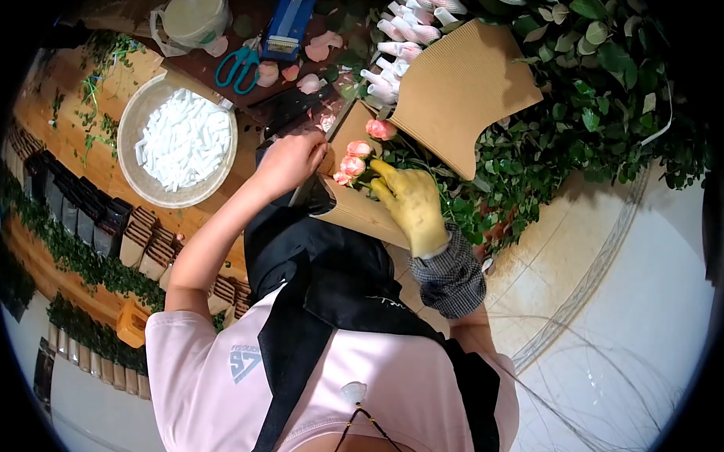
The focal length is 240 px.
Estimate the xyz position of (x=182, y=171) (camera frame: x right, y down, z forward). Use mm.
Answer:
(-786, -243, 813)

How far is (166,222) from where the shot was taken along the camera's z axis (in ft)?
3.638

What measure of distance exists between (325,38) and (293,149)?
0.234m

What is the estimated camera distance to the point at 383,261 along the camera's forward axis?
0.459 meters

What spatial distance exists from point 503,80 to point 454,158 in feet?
0.568

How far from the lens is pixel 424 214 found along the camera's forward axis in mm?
337

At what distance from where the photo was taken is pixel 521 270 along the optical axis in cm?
92.8

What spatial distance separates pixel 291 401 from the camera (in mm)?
135

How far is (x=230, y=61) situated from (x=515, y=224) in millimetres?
1106

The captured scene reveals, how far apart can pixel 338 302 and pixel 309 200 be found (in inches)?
12.64

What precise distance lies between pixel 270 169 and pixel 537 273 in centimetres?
113.5

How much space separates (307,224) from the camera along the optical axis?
0.416 m

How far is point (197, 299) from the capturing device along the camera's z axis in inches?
11.25

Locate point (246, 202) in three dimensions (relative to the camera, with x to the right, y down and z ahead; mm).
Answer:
(-158, -32, 299)

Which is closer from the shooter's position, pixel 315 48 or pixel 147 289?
pixel 315 48

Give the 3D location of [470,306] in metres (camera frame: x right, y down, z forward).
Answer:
(0.184, 0.137, 0.359)

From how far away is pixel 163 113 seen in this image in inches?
26.10

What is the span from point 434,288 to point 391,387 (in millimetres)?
224

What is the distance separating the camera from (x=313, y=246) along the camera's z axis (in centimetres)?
38.6
